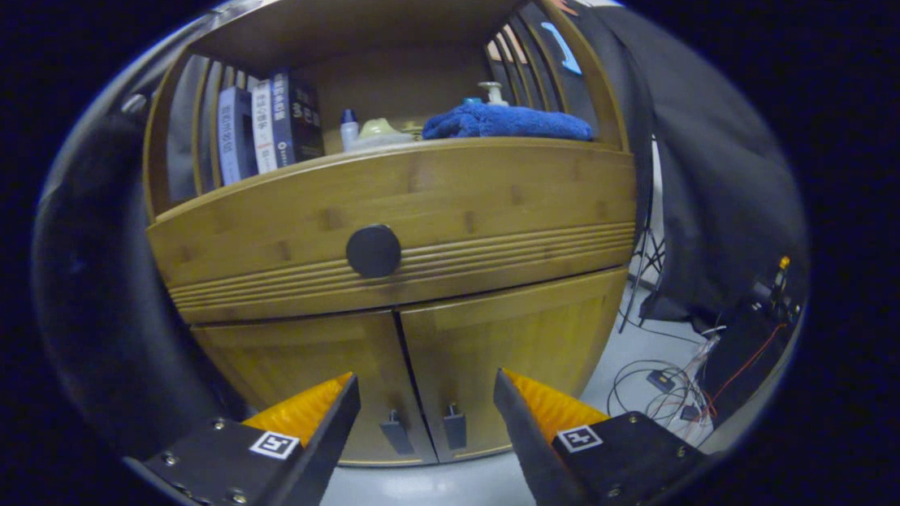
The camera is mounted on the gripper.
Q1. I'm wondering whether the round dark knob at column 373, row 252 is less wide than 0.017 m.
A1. No.

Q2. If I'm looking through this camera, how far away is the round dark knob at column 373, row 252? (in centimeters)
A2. 19 cm.

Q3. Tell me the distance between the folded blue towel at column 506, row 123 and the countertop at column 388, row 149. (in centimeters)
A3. 13 cm.

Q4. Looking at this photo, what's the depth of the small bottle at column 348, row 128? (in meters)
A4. 0.38 m.

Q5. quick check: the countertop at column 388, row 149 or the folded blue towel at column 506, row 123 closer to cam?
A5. The countertop.

